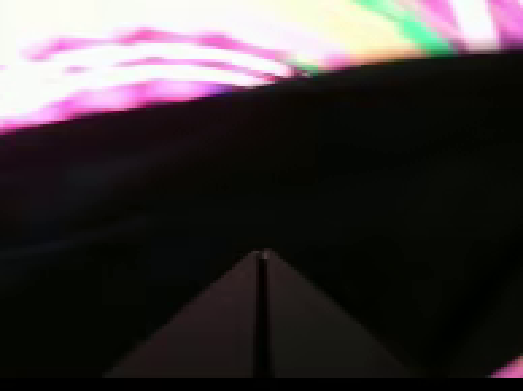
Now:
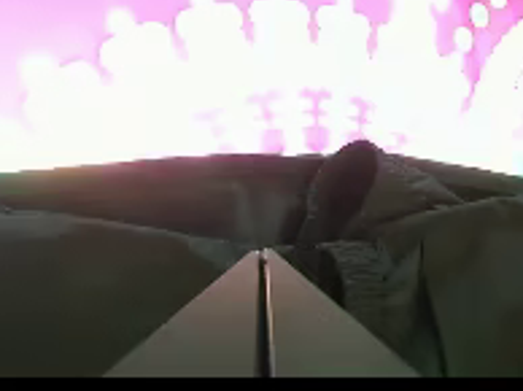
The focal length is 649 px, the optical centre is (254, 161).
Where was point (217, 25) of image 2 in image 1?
out of view
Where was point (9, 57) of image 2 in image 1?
out of view
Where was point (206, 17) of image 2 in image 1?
out of view
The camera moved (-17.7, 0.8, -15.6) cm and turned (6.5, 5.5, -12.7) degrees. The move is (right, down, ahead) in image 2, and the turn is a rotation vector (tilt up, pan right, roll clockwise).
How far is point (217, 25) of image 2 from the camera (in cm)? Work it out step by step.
Match in image 1: out of view, so can't triangulate
Depth ≈ 46.2 cm
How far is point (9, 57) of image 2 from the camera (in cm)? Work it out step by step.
Match in image 1: out of view, so can't triangulate
Depth ≈ 40.2 cm
